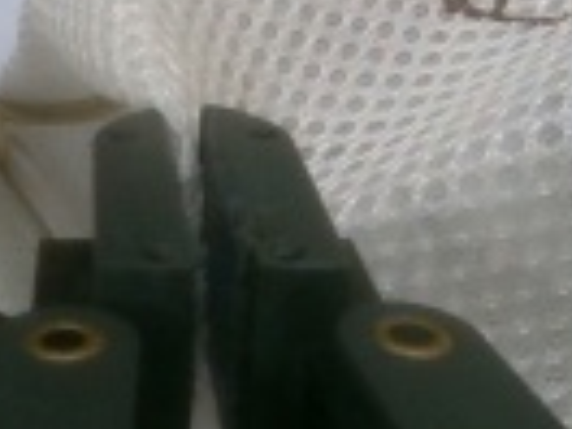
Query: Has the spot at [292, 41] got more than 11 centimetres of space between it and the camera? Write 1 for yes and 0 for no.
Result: 1
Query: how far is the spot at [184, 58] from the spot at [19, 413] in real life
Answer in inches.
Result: 4.2 inches.
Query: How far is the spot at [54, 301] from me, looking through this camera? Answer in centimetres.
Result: 8.5 centimetres.
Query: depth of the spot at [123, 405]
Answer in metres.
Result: 0.064 metres.
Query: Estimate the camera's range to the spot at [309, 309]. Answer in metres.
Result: 0.080 metres.
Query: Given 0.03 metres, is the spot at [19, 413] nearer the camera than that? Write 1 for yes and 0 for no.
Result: 0
